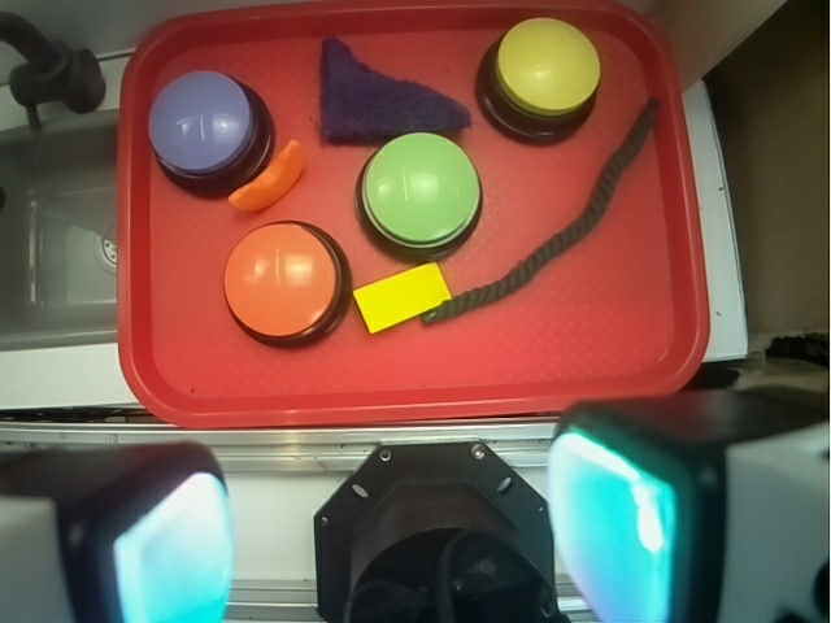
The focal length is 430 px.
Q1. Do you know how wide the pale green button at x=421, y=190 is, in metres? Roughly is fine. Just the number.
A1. 0.08

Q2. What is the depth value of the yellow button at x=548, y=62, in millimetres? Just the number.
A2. 279

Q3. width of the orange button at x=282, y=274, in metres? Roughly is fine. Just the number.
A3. 0.08

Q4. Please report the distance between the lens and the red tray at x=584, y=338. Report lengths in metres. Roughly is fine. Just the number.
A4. 0.31

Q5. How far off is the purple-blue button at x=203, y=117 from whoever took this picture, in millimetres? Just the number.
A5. 277

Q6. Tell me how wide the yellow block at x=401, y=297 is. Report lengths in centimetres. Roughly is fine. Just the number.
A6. 3

